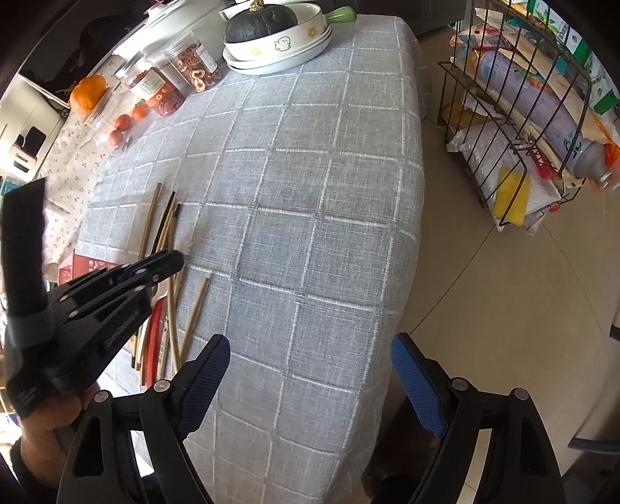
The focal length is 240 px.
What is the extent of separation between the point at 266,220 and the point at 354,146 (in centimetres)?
11.7

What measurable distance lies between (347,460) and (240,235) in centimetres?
25.7

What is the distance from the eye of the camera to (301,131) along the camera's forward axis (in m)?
0.23

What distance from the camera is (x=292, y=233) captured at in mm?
218

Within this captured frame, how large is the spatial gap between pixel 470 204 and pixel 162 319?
580 millimetres

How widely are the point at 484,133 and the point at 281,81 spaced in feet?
1.08

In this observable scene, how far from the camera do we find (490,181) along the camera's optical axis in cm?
31.6

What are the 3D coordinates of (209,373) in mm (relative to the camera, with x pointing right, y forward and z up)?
(-40, 81, -39)

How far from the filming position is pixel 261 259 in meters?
0.22

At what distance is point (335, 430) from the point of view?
0.602 feet

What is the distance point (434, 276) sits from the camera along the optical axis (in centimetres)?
42.3

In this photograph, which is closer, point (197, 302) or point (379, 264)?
point (379, 264)

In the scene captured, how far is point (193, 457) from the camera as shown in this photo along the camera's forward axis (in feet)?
0.70

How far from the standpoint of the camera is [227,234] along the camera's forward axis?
23.4 centimetres

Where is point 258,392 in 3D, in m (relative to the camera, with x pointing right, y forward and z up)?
(-0.051, 0.206, -0.115)

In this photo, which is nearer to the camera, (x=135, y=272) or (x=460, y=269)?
(x=135, y=272)

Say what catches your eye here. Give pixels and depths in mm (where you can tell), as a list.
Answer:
- black wire rack (515,128)
- pale beige tiled floor (504,295): 384 mm

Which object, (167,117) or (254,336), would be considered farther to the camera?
(167,117)
